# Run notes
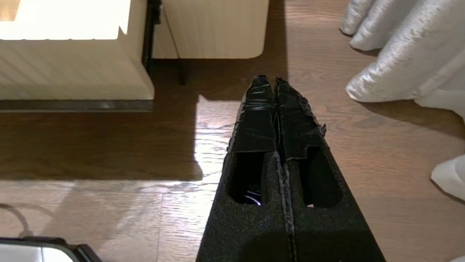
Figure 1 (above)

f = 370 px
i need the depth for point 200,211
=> Somewhere near 0.665 m.
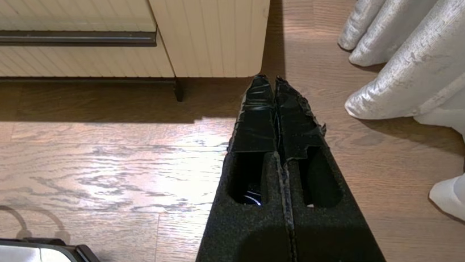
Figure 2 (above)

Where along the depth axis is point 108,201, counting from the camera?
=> It's about 0.674 m away.
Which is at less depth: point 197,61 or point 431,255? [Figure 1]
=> Point 431,255 is closest.
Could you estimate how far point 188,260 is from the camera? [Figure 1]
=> 0.641 m, roughly.
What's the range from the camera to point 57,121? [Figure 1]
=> Approximately 0.717 m.
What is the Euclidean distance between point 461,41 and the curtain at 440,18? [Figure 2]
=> It comes to 0.039 m.
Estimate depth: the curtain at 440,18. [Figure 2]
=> It's roughly 0.413 m from the lens.
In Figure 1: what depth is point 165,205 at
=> Around 0.666 m.
